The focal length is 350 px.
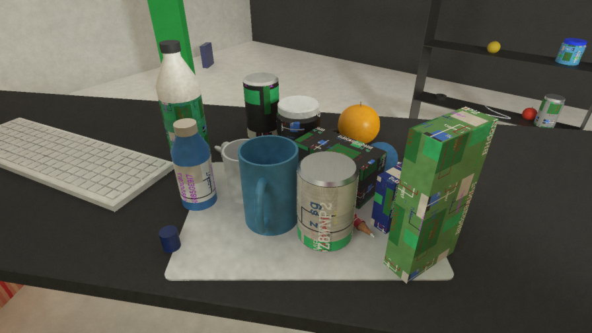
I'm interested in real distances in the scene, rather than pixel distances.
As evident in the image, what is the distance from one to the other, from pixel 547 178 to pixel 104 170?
2.421ft

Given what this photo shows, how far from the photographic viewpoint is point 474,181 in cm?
38.0

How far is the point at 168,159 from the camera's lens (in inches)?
25.25

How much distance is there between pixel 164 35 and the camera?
2.23 m

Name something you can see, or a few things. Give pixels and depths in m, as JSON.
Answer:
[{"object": "mug", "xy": [273, 182], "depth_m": 0.425}, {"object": "bottle", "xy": [193, 166], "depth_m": 0.476}, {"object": "keyboard", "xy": [78, 163], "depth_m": 0.600}, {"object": "can", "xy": [326, 200], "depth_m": 0.397}]

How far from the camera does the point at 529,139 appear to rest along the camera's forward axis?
697 millimetres

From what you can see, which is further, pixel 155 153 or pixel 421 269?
pixel 155 153

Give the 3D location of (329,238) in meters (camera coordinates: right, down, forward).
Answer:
(0.041, 0.088, 0.429)

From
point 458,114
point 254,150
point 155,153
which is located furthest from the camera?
point 155,153

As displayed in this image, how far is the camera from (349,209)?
16.47 inches

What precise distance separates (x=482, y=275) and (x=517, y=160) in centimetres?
30.9

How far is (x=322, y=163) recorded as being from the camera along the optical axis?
16.51 inches

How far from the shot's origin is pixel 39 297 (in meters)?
1.30

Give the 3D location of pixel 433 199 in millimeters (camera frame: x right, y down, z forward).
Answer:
(135, 32, 343)

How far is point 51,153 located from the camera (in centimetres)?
63.1

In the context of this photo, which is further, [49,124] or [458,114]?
[49,124]

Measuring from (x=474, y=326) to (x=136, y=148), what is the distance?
61.5cm

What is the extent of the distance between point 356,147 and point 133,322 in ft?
3.62
